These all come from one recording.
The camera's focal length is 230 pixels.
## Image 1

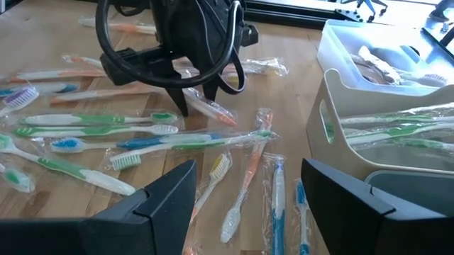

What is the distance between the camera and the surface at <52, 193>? Roughly 22.3 cm from the viewpoint.
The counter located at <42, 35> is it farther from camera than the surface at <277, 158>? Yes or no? yes
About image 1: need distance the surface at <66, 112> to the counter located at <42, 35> Straight line: 20.9 cm.
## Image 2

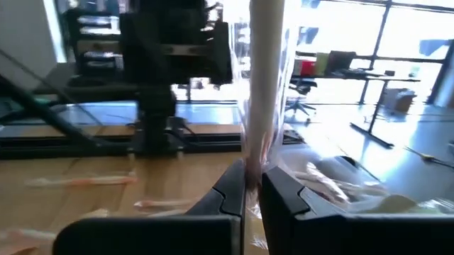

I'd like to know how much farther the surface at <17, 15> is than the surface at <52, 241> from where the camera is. My estimate is 232.1 cm.
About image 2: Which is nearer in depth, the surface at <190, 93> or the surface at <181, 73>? The surface at <181, 73>, it seems.
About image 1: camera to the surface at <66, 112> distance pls Roughly 28.9 cm.
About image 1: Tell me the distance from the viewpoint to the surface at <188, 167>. Around 9.2 cm.
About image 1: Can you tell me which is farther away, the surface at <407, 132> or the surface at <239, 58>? The surface at <239, 58> sits farther back.
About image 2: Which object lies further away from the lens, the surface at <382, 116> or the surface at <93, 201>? The surface at <382, 116> is further.
